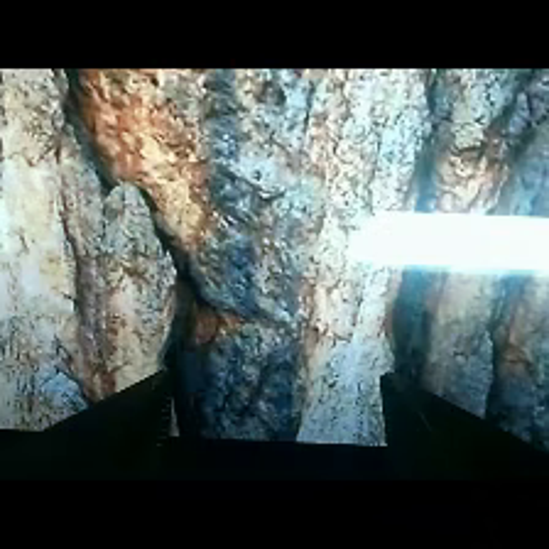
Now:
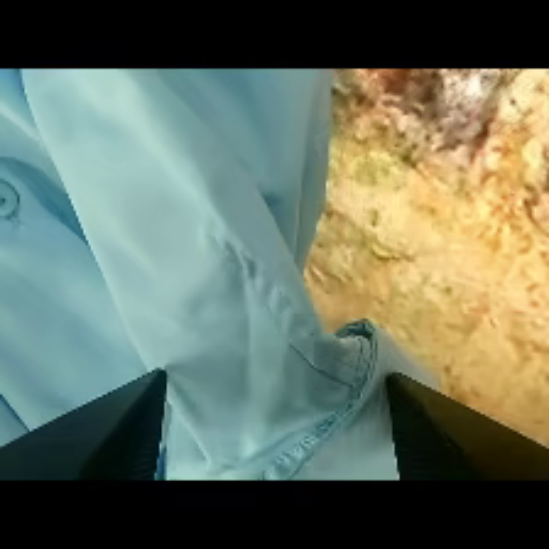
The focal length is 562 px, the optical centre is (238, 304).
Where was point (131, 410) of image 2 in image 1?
on the gripper
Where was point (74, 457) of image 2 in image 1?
on the gripper
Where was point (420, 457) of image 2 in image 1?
on the gripper
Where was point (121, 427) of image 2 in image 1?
on the gripper
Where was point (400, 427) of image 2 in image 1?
on the gripper
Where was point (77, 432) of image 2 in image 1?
on the gripper
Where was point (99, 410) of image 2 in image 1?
on the gripper
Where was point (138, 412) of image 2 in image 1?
on the gripper
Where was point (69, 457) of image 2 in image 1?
on the gripper
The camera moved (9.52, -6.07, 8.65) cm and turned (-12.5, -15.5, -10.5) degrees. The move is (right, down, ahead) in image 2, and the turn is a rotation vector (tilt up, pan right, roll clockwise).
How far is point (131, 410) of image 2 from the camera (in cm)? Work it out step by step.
Match in image 1: it moves with the camera, so can't triangulate
Depth by eye ≈ 13.5 cm
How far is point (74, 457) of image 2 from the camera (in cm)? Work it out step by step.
Match in image 1: it moves with the camera, so can't triangulate
Depth by eye ≈ 10.9 cm
